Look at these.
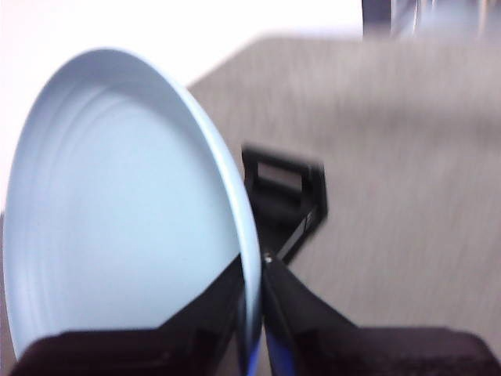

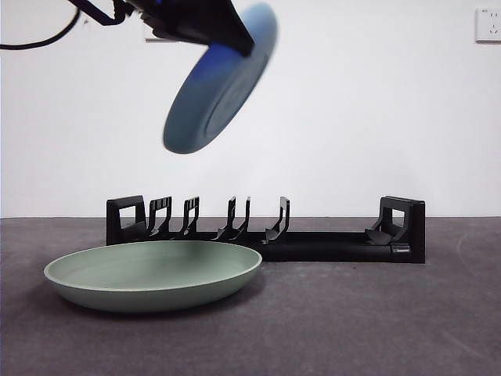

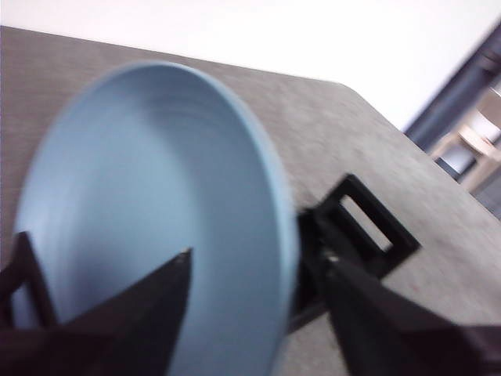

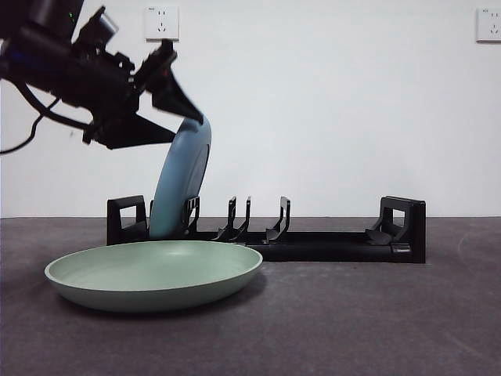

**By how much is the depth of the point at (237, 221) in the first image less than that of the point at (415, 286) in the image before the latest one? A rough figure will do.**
363 mm.

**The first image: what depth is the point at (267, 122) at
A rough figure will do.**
683 mm.

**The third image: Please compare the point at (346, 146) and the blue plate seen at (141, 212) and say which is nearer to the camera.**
The blue plate seen at (141, 212).

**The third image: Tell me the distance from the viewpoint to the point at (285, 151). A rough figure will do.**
584 mm.

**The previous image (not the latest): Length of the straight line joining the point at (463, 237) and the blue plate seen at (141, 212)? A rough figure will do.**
623 mm.

